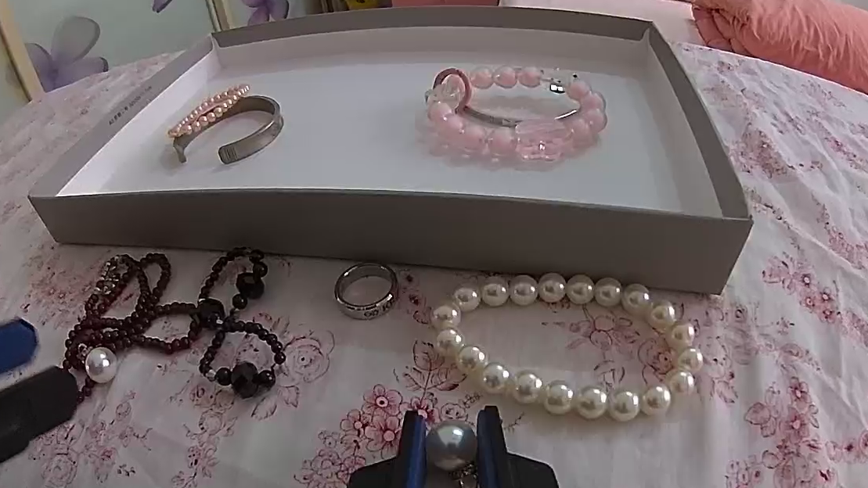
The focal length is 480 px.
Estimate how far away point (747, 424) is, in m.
0.121
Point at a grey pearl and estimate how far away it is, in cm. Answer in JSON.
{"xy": [450, 444], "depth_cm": 11.9}
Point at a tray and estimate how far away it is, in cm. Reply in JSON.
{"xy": [506, 221], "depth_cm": 14.1}
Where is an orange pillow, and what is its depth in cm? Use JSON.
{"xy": [815, 34], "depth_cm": 71.3}
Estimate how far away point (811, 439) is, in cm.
11.4
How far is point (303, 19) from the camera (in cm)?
29.0
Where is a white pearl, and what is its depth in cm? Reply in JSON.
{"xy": [102, 363], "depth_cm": 14.1}
